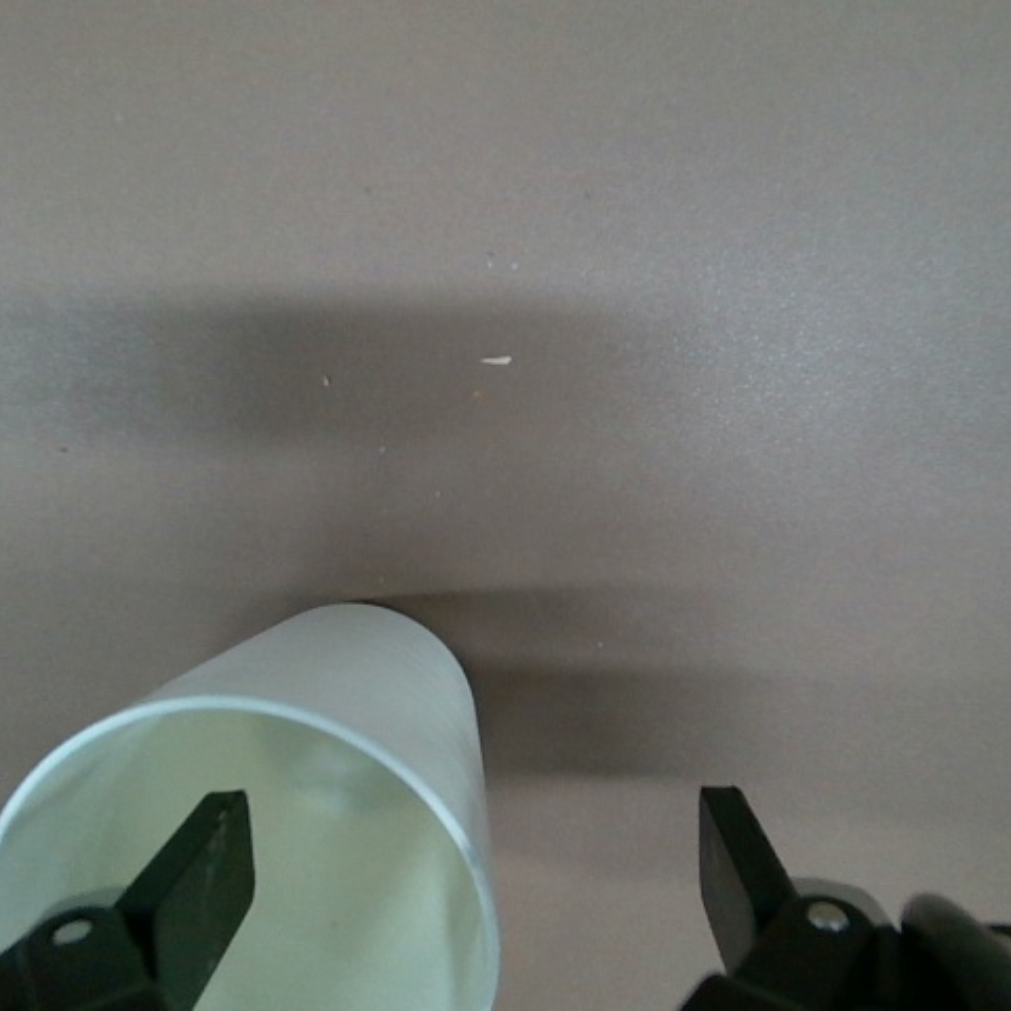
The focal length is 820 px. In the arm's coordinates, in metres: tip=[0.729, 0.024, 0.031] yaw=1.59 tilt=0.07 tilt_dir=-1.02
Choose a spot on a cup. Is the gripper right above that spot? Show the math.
Cup: pixel (338, 715)
Where the gripper would land: (488, 738)
Offset right in the image ≈ -0.012 m
Offset up in the image ≈ 0.039 m
Image right, in the arm's axes = (cos(yaw), sin(yaw)) = (cos(1.59), sin(1.59)) = (-0.019, 1.000)
Image up, in the arm's axes = (-sin(yaw), cos(yaw)) = (-1.000, -0.019)
Move = offset right · image right + offset up · image up = -0.012 · (-0.019, 1.000) + 0.039 · (-1.000, -0.019) = (-0.039, -0.013) m
Target = tip + move = (0.729, 0.024) + (-0.039, -0.013) = (0.690, 0.011) m
Length of the move = √((-0.039)² + (-0.013)²) = 0.041 m
Lined up (within 0.02 m)? 0.041 ≥ 0.02, so no
